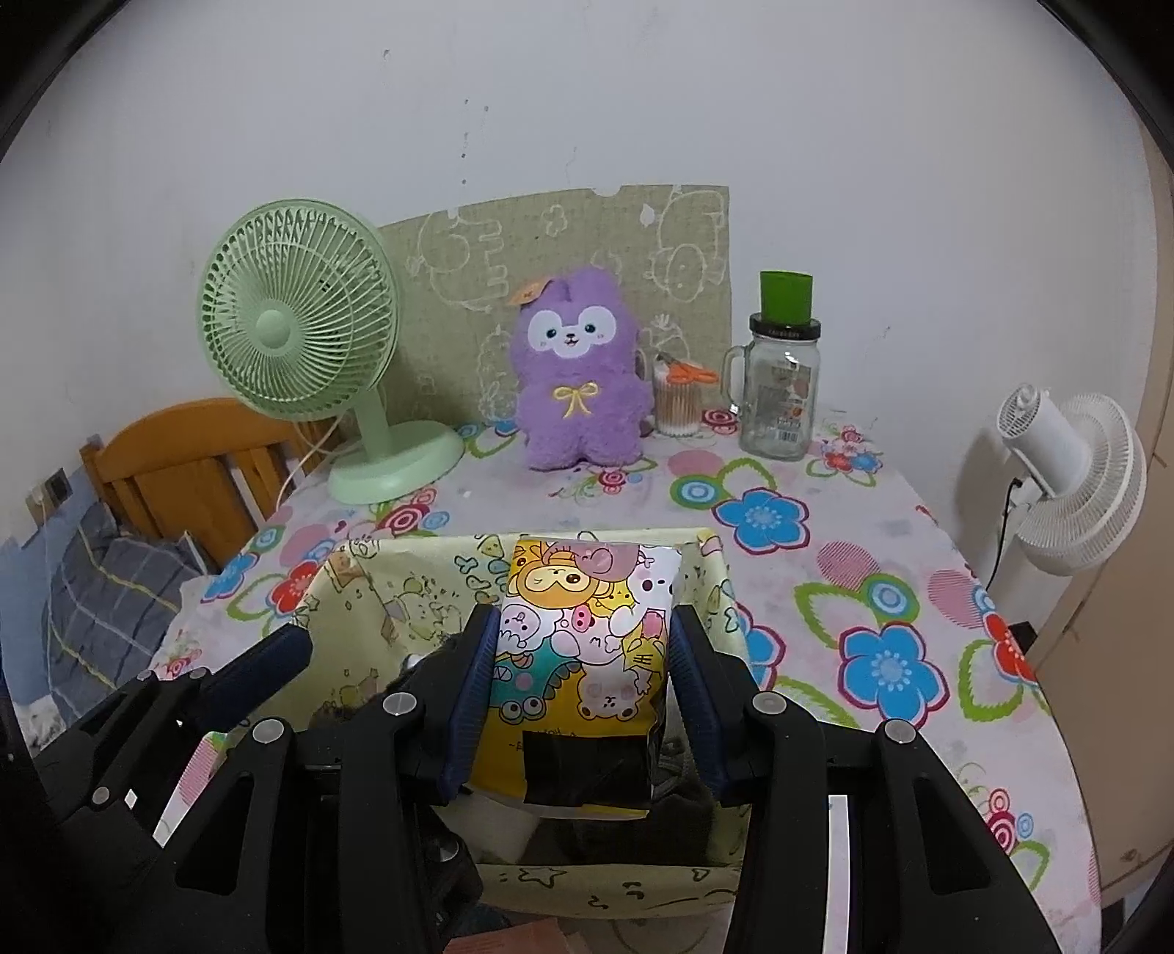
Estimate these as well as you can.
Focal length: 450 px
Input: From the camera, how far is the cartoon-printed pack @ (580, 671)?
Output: 104 mm
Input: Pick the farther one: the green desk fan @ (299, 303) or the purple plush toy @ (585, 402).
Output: the purple plush toy
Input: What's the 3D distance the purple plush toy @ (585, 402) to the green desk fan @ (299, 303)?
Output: 279 mm
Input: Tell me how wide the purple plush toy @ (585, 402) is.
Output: 121 mm
